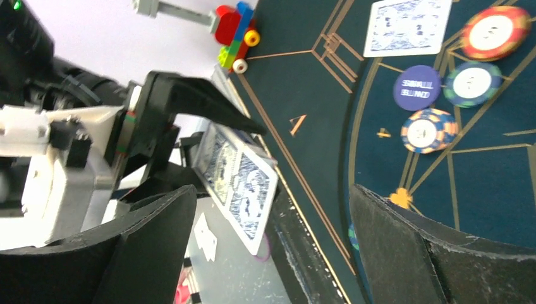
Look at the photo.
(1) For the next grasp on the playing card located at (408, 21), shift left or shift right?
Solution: right
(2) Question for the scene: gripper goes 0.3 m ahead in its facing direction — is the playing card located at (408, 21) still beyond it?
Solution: no
